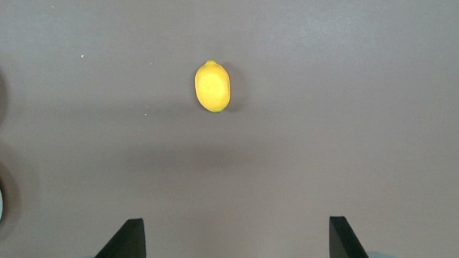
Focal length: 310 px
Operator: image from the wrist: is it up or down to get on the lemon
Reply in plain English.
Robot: Go up to aim at the lemon.
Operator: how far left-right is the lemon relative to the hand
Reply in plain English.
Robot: About 63 mm left, I think.
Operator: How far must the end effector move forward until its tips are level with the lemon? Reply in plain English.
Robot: About 376 mm.
